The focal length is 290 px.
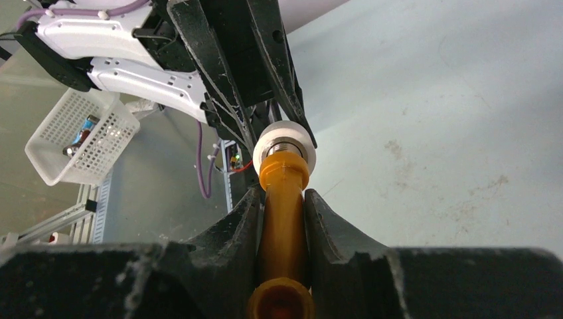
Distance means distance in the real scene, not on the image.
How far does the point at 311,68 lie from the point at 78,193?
714mm

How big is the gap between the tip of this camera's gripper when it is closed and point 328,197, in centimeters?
32.1

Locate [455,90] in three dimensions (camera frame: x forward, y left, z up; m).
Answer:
(0.447, -0.271, 0.110)

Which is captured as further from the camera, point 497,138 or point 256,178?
point 256,178

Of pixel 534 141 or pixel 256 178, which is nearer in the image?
pixel 534 141

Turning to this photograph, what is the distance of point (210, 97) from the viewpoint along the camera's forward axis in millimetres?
225

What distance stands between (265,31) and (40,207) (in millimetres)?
1013

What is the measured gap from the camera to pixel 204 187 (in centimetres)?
57.5

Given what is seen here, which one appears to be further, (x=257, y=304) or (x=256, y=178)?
(x=256, y=178)

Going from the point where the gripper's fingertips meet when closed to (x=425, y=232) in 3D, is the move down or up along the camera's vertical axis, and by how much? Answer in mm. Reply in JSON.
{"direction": "down", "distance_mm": 79}

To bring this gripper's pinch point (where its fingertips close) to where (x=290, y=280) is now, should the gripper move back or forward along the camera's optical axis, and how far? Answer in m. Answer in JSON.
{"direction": "back", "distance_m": 0.062}

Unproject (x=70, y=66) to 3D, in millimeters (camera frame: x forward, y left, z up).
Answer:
(422, 319, 139)

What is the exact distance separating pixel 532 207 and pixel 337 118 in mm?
300

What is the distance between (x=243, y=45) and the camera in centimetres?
20.4

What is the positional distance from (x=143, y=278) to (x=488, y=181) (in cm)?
44.4

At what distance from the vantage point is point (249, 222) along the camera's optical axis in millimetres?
99

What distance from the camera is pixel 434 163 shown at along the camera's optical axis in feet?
1.35

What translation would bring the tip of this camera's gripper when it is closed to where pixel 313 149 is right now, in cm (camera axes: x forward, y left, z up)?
(2.1, -1.8, 2.4)

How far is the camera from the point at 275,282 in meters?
0.09

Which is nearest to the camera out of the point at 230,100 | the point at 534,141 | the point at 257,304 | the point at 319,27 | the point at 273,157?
the point at 257,304

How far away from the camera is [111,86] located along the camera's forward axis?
45.9cm

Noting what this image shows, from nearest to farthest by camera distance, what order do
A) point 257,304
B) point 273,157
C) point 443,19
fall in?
1. point 257,304
2. point 273,157
3. point 443,19

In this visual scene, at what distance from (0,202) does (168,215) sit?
87.7 cm

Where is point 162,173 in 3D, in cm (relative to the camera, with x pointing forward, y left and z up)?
(65.7, 27.9, -3.0)

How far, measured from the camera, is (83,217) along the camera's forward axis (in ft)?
2.32

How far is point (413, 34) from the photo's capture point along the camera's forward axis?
529mm

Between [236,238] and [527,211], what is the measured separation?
1.326 ft
